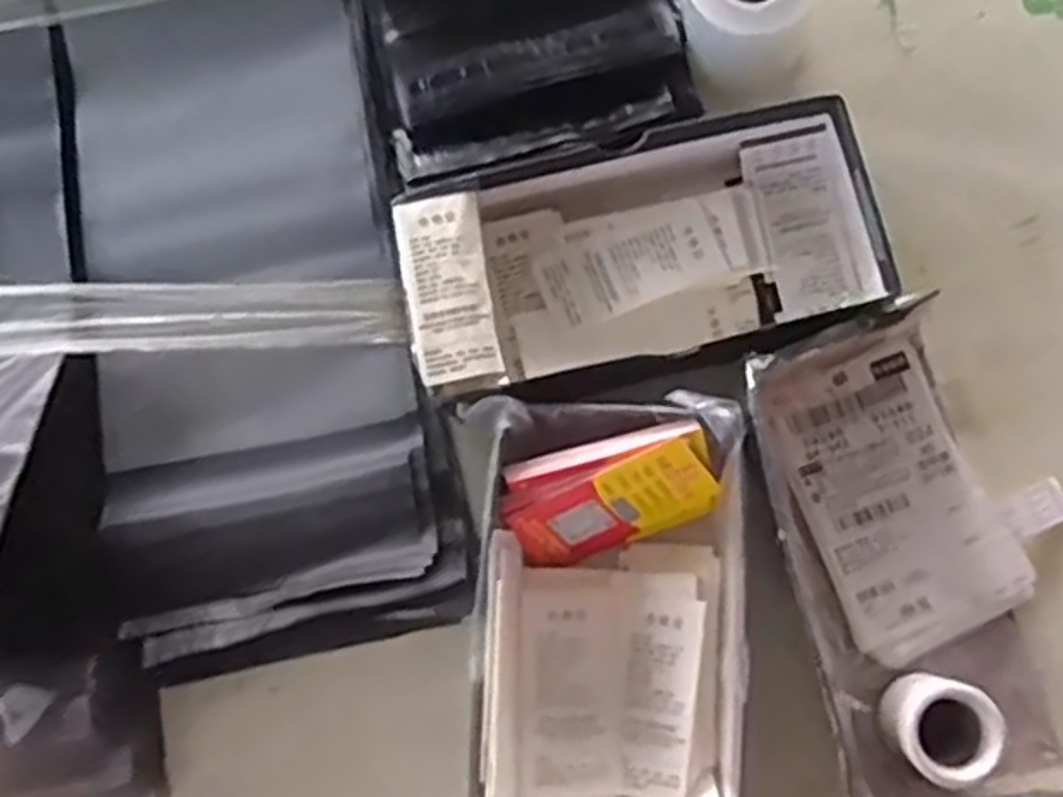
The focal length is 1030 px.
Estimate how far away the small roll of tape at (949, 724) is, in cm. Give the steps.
Opposite edges: (879, 727), (1007, 727)
Physical size ≈ 5.6 cm
Size in pixels = 1007 - 879 = 128 px
Distance = focal length × physical size / size in pixels = 1030 × 5.6 / 128 = 45.1 cm
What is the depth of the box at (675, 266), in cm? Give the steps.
Opposite edges: (406, 318), (873, 192)
Physical size ≈ 23.7 cm
Size in pixels = √((873 - 406)² + (318 - 192)²) = 484 px
Distance = focal length × physical size / size in pixels = 1030 × 23.7 / 484 = 50.4 cm
